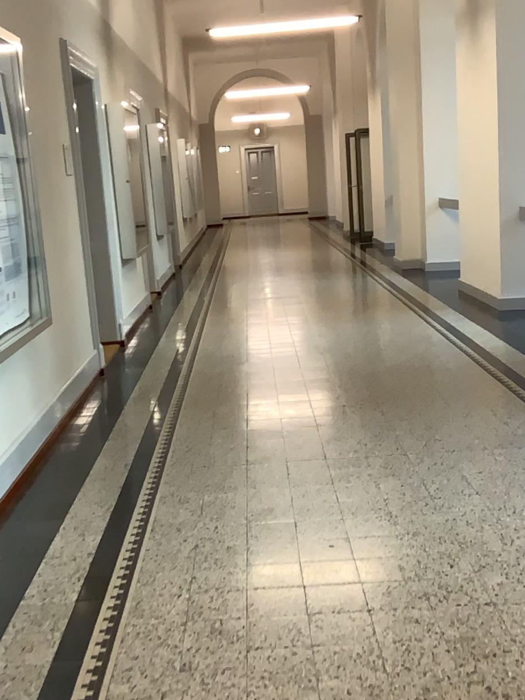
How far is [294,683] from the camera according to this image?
261 cm

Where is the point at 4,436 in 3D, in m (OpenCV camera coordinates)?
(-1.24, 0.41, 4.35)

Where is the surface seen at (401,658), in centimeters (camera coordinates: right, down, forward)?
(41, 90, 271)

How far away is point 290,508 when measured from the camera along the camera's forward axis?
3.94 m

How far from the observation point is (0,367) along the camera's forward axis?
4.30 meters

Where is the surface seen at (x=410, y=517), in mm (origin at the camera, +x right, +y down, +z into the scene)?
(601, 682, 3763)

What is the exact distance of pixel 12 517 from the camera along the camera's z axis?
4.07 m

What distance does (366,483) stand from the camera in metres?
4.19

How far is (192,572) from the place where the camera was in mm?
3376

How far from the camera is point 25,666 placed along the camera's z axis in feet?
9.16

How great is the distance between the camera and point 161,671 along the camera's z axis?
273cm

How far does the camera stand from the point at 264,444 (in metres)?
4.82
